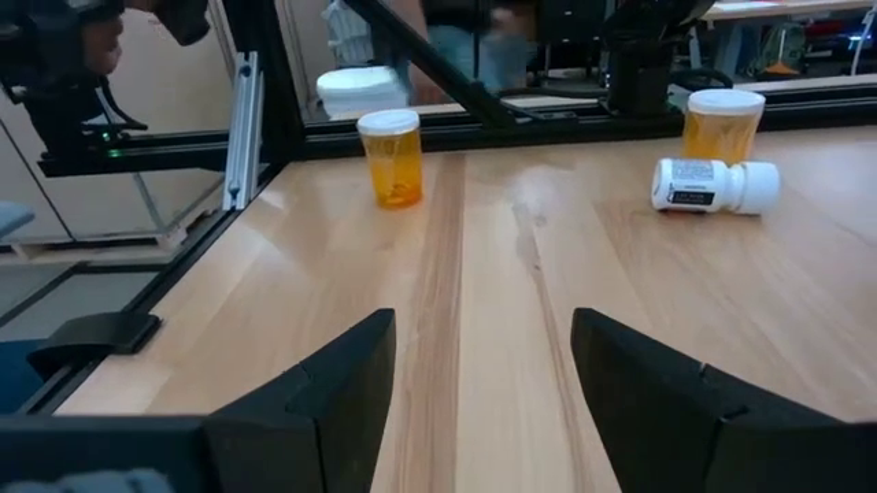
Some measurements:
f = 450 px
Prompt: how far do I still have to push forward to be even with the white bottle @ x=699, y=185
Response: Approximately 7.2 inches.

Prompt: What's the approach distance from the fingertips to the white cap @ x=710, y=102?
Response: Looks like 8.6 inches.

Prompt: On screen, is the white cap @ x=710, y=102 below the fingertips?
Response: No.

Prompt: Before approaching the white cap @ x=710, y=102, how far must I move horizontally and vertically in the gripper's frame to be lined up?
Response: You'd move 6.7 inches to the right and 1.7 inches up.

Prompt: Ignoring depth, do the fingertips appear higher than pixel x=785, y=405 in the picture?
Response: Yes.

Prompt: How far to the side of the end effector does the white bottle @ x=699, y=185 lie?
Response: About 6.1 inches to the right, I think.

